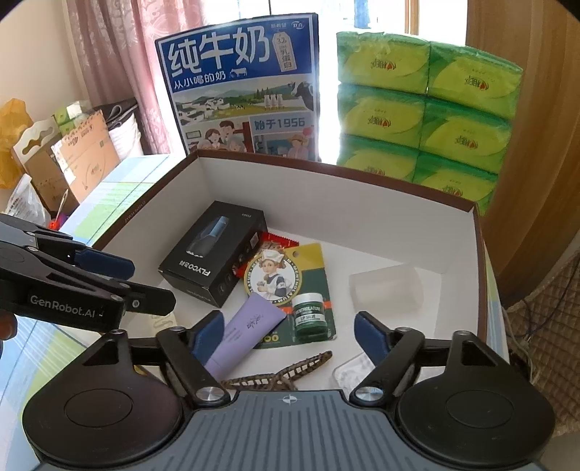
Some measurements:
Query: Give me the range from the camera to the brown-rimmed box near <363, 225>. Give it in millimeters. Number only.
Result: 301
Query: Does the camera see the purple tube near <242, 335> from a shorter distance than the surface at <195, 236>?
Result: Yes
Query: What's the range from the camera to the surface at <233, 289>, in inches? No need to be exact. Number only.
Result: 12
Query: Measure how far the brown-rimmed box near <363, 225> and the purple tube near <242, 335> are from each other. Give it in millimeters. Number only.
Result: 178
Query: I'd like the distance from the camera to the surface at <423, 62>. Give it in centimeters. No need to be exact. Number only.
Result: 26
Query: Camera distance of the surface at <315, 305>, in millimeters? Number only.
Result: 257
